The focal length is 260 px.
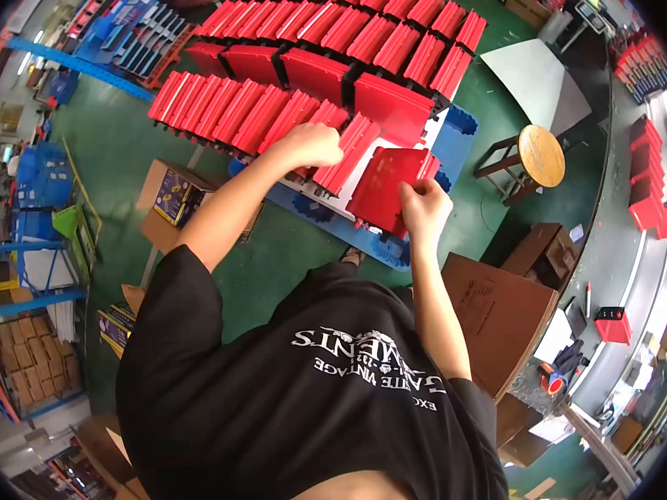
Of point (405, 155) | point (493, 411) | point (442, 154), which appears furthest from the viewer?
point (442, 154)

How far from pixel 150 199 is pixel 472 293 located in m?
1.726

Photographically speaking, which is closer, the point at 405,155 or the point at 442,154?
the point at 405,155

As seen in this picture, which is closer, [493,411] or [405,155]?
[493,411]

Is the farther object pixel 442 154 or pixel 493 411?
pixel 442 154

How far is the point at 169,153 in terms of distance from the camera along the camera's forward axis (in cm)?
167.0

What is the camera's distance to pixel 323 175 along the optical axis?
1.549ft

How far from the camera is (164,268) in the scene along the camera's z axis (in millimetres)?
270

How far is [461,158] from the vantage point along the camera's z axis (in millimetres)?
1234

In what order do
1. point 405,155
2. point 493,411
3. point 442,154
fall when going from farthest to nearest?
1. point 442,154
2. point 405,155
3. point 493,411

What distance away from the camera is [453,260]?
1.407 metres

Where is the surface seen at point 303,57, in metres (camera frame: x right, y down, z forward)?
(-0.068, -0.462, 0.481)

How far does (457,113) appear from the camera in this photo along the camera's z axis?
1.201m

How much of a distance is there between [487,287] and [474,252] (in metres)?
0.483

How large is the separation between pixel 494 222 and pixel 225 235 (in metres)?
1.534

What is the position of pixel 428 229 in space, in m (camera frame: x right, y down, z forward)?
(0.145, -0.031, 0.370)

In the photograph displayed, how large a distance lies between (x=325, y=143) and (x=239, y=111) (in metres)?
0.276

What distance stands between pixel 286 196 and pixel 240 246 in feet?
1.545

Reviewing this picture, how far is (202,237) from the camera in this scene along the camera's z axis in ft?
1.130

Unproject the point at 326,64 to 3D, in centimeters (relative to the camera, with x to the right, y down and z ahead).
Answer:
(-1.3, -42.3, 46.9)

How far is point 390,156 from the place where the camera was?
1.818 ft

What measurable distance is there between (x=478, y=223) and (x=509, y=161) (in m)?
0.431

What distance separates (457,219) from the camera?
1.398 m
